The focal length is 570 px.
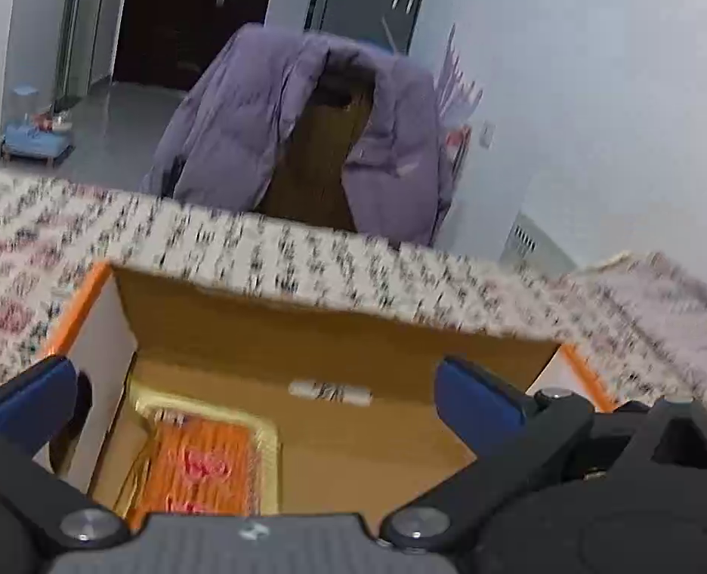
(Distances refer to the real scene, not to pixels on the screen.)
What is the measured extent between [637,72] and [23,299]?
1.298 meters

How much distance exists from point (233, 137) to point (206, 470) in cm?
90.8

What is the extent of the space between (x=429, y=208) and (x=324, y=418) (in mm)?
899

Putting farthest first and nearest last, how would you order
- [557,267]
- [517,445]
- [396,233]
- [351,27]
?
[351,27]
[557,267]
[396,233]
[517,445]

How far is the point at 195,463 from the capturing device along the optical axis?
273mm

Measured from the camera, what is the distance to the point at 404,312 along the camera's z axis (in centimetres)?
53.0

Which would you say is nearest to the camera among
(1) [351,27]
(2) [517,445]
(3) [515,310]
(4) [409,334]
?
(2) [517,445]

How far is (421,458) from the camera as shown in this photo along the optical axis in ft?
1.180

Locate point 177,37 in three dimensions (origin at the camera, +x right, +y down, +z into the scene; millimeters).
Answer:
(-1381, -2012, 4085)

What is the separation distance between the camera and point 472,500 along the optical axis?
0.231 feet

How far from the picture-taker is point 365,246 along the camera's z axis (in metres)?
0.638

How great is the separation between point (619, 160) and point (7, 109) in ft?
8.495

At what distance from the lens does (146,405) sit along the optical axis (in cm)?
29.1

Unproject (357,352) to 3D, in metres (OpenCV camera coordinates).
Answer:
(0.003, 0.044, 0.379)

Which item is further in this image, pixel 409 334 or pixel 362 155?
pixel 362 155

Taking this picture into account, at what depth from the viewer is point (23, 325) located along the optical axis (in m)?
0.346

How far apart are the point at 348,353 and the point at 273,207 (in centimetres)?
86.2

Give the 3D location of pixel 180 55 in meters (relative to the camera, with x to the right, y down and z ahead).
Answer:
(-1.379, -1.880, 4.165)

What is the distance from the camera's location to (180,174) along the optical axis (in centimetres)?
112.9

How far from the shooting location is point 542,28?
1.562 meters

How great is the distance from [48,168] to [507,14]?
2.114 m

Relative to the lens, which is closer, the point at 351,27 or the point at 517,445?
the point at 517,445

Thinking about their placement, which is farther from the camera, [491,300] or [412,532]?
[491,300]
